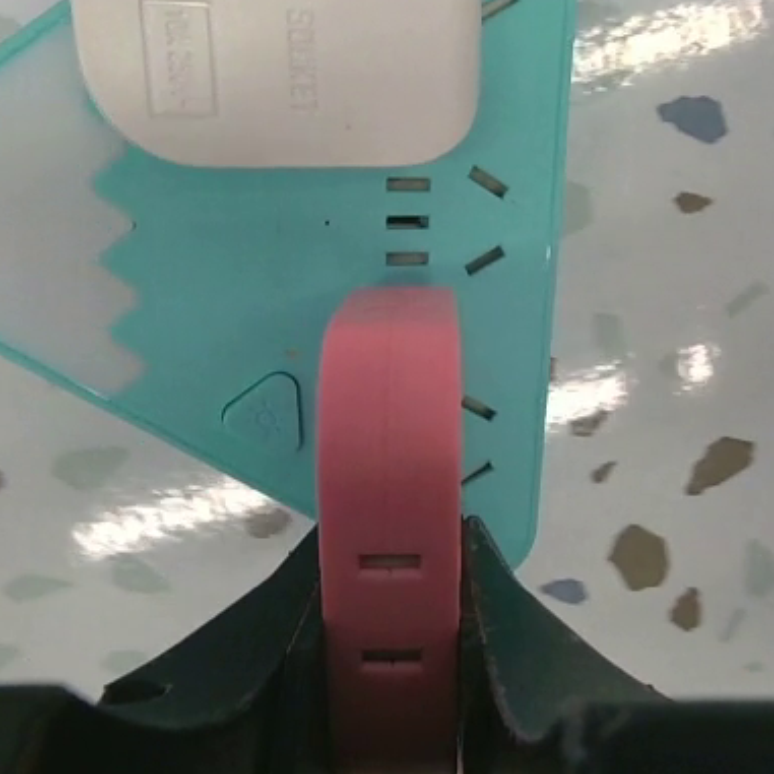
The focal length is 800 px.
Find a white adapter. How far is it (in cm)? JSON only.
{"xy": [254, 35], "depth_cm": 10.4}
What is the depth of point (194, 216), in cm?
12.5
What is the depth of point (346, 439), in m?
0.090
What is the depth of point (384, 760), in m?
0.104
